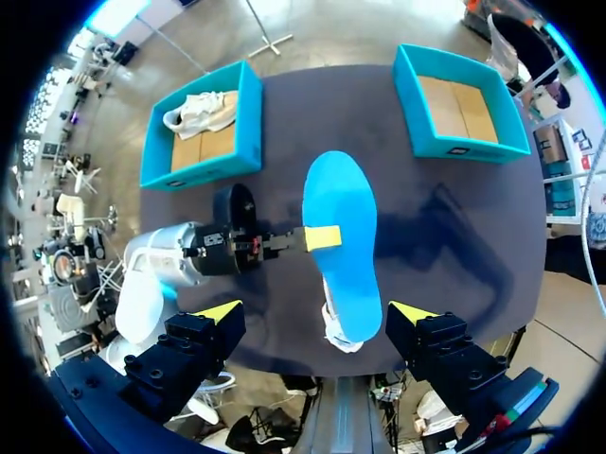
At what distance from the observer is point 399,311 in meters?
0.092

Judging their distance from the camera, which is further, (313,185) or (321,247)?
(313,185)

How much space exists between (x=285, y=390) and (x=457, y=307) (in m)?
1.716

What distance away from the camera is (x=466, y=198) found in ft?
1.443

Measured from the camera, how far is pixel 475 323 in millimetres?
450

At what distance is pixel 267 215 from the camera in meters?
0.511

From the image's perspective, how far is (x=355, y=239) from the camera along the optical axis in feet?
0.748

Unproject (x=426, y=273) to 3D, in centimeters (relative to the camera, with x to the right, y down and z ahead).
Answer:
(29.5, 11.0, 46.8)

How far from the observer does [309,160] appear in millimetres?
489

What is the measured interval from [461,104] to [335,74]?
0.415 metres

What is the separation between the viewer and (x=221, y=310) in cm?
8.2

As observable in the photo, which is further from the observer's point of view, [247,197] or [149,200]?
[149,200]

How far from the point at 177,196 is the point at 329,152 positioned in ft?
1.879

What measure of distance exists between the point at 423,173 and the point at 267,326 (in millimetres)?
614

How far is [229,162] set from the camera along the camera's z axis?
1.308 feet

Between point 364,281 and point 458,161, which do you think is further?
point 458,161

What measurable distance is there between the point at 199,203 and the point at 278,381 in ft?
5.520

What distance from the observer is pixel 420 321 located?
7.7 cm

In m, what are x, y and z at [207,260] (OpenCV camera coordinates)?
(-0.132, 0.034, 0.216)

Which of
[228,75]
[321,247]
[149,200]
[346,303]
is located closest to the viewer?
[321,247]

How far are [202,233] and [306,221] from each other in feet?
0.435

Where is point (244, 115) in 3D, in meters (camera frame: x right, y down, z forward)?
(-0.168, -0.274, 0.389)

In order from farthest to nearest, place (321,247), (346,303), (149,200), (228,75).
1. (149,200)
2. (228,75)
3. (346,303)
4. (321,247)
